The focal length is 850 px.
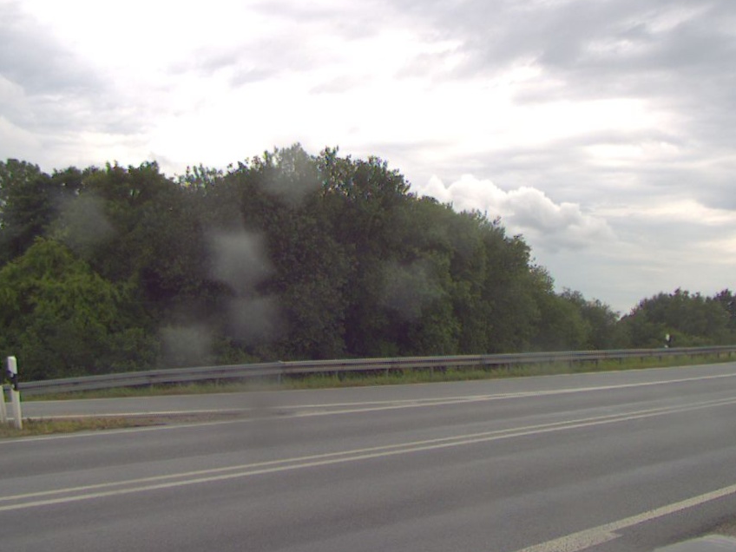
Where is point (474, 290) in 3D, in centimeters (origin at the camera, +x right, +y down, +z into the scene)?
(546, 75, 4577)

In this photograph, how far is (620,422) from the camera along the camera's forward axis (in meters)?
12.8

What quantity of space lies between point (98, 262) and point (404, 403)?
80.2 ft

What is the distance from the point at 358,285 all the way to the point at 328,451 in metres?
30.1

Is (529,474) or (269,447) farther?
(269,447)

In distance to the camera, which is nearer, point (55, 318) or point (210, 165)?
point (55, 318)

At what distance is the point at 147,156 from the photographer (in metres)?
38.1

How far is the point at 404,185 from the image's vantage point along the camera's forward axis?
42.7 meters

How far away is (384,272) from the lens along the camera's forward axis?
39.0 metres

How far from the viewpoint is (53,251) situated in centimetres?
3382

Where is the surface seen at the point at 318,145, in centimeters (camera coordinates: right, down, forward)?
(-248, -609, 4195)

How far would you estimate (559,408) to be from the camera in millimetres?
14871

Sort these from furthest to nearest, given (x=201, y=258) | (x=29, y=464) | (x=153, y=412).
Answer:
(x=201, y=258) → (x=153, y=412) → (x=29, y=464)

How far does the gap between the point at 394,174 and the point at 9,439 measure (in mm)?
33687

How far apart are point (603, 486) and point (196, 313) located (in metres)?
33.3

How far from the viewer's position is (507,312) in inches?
2054

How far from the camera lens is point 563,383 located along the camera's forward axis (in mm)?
21978

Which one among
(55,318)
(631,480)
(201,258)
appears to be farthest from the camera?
(201,258)

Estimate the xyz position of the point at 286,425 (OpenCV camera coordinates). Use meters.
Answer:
(-1.18, 2.05, 12.08)

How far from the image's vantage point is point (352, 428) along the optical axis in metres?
12.0

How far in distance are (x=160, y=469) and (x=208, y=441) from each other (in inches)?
84.4

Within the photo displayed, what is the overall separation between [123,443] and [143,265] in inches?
1252

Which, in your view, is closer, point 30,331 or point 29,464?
point 29,464
